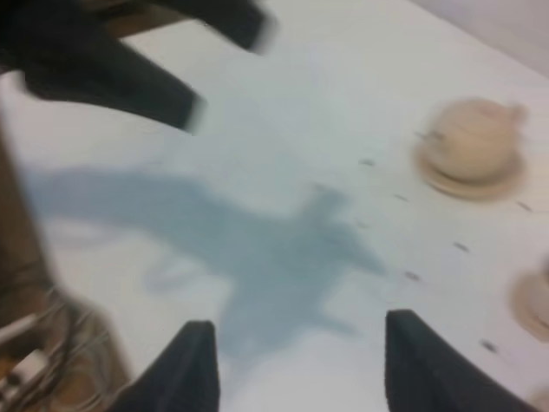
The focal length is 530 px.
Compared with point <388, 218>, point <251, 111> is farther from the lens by 13.7 centimeters.
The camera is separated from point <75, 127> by 64.1 centimeters.
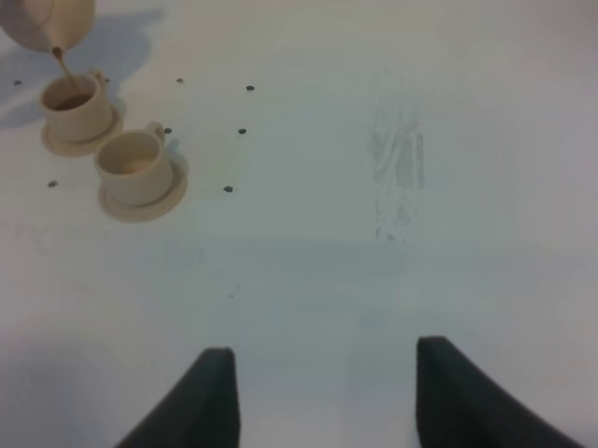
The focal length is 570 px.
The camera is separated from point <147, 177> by 45.3 centimeters.
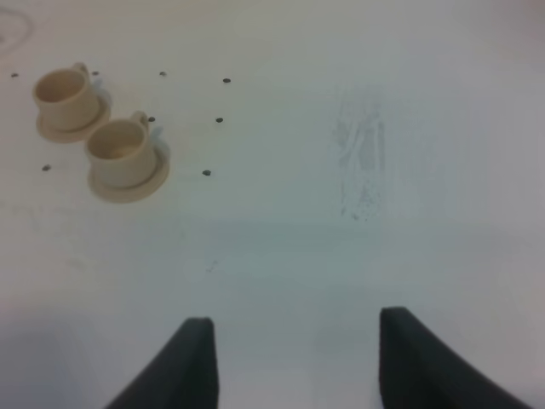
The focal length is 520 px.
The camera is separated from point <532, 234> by 43.0 centimeters.
